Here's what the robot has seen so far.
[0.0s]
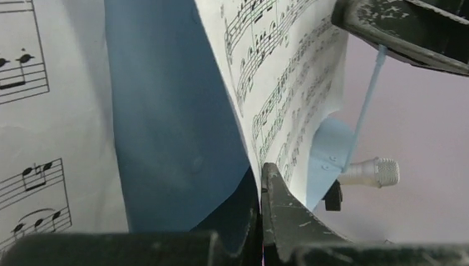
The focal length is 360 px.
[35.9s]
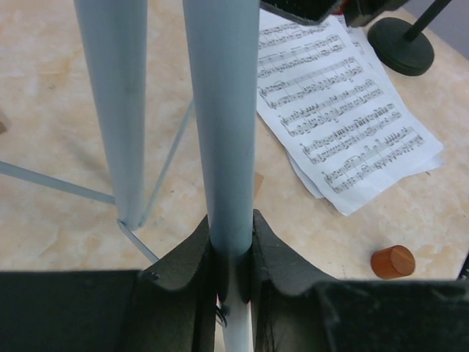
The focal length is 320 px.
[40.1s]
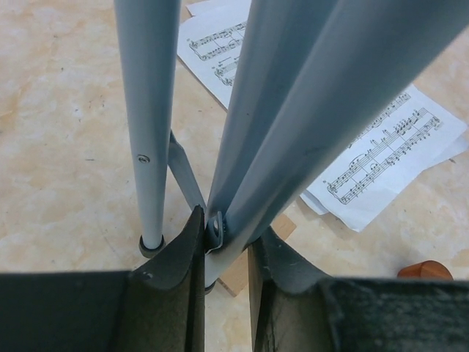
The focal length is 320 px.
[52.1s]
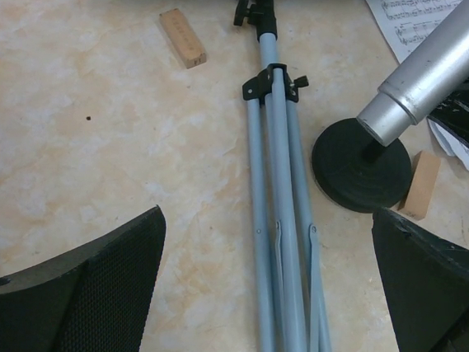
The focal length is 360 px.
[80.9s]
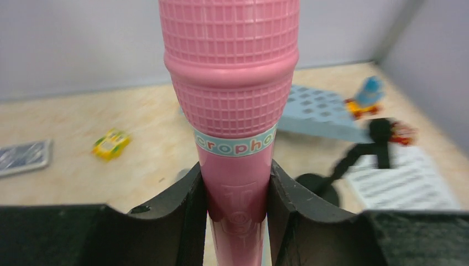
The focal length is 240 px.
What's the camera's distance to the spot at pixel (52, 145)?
The depth is 19.8 in.
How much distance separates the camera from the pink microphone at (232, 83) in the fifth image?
About 2.7 in from the camera.
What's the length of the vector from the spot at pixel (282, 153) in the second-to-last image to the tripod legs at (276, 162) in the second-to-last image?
Best guess: 0.4 in.
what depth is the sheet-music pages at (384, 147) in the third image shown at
Roughly 12.9 in.
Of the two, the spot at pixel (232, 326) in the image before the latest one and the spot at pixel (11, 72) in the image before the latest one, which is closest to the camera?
That would be the spot at pixel (232, 326) in the image before the latest one.
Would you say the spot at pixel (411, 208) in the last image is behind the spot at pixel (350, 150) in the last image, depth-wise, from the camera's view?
Yes
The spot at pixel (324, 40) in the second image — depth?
Maybe 17.8 in.
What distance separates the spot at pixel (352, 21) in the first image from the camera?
The depth is 6.4 in.
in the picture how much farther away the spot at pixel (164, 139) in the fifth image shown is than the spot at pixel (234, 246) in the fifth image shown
The gap is 16.2 in.
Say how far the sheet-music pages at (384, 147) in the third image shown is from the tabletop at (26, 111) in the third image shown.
Around 13.8 in.
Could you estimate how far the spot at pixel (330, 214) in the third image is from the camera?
That's 11.3 in.
